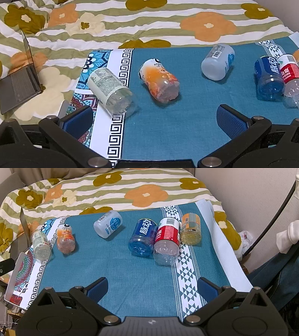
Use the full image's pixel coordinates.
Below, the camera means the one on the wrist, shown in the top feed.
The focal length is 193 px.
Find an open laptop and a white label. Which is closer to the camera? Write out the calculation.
Open laptop: pixel (21, 77), depth ≈ 74.8 cm
White label: pixel (110, 88), depth ≈ 35.4 cm
Depths: 35.4 < 74.8
Closer: white label
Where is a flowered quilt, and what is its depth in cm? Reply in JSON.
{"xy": [132, 18], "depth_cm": 105.7}
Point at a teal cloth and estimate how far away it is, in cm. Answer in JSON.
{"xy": [184, 131], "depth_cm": 34.4}
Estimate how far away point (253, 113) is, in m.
0.356
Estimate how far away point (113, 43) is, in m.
0.913
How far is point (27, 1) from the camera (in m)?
1.191
